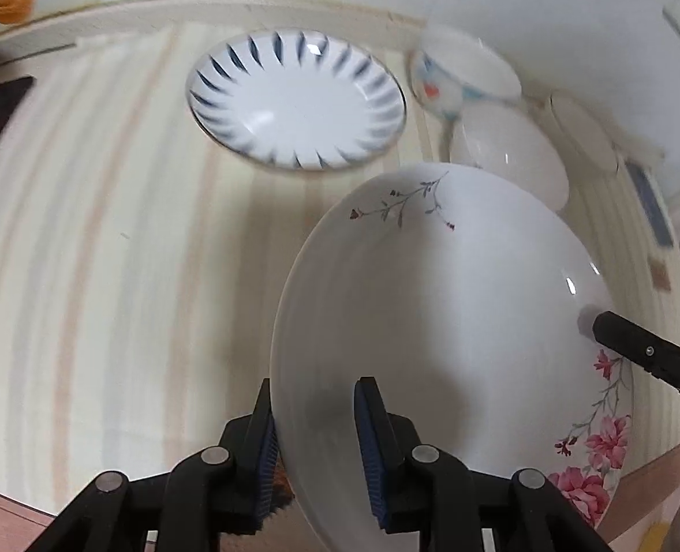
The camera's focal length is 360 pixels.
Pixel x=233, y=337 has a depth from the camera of 20.6 centimetres.
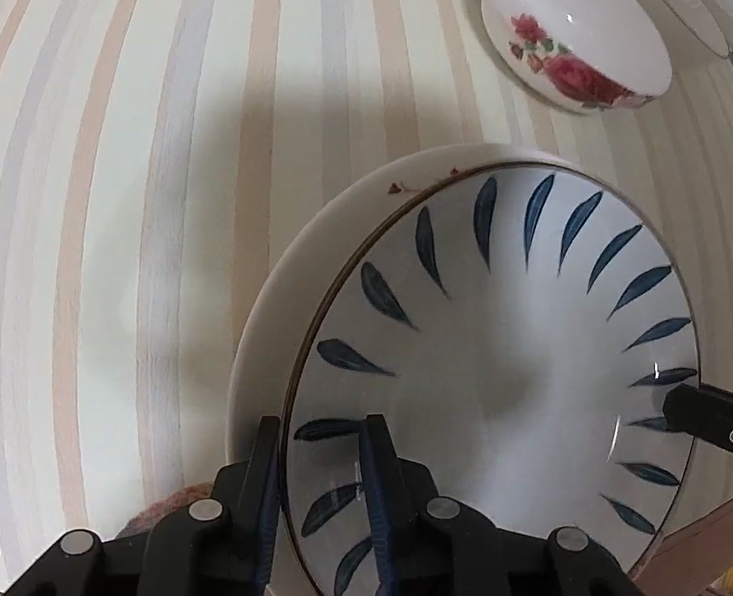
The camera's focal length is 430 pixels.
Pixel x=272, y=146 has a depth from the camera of 16.3 centimetres.
